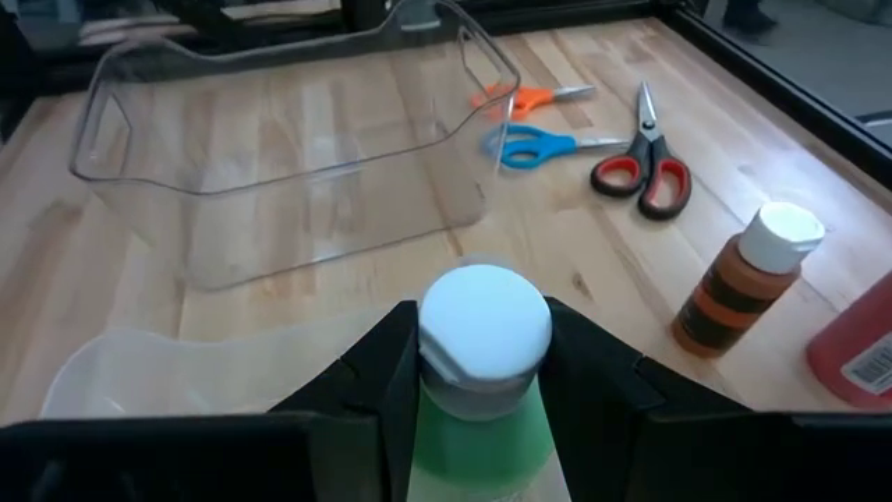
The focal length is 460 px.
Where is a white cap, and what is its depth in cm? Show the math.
Pixel: (782, 236)
Opposite edges: (759, 268), (802, 208)
Span in the image = √((802 - 759)² + (268 - 208)²) = 74 px
True span ≈ 3.3 cm
Depth = focal length · true span / span in the image = 460 · 3.3 / 74 = 20.5 cm
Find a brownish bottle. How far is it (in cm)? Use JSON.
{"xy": [754, 271], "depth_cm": 21.3}
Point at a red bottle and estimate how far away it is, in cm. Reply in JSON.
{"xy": [850, 349], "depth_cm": 23.4}
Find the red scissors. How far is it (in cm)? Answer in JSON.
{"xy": [646, 162], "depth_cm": 37.8}
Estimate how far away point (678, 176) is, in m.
0.369
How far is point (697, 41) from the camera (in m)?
0.522
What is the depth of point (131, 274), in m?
0.315
